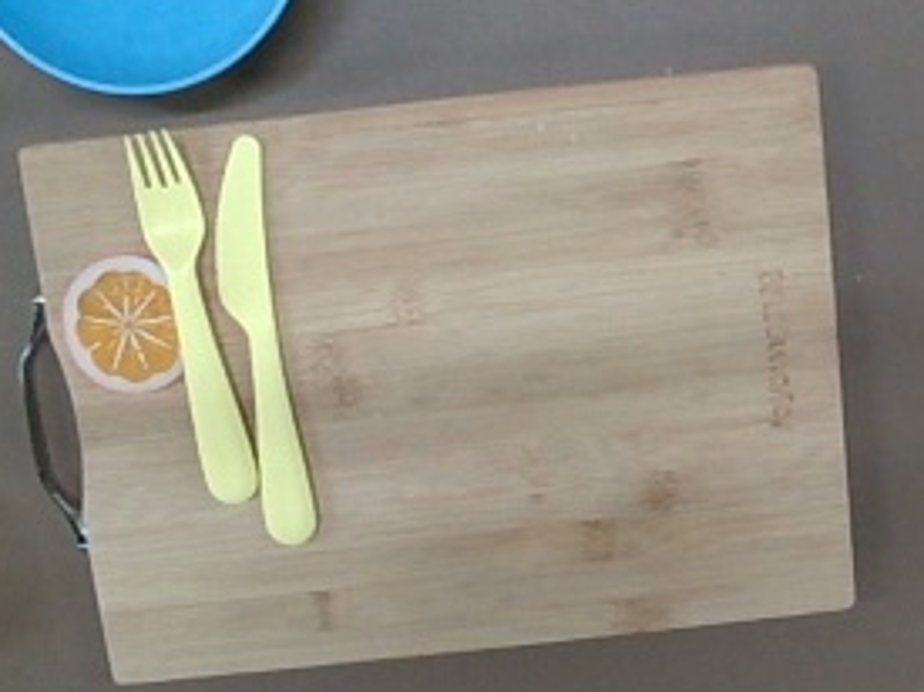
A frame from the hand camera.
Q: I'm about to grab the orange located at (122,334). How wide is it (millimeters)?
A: 45 millimeters
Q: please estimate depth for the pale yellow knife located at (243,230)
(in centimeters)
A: 53.5 centimeters
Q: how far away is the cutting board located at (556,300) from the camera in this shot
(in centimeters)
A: 54.6 centimeters
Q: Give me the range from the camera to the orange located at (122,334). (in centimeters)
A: 53.9 centimeters
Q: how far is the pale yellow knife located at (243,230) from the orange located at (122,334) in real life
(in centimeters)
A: 6.7 centimeters
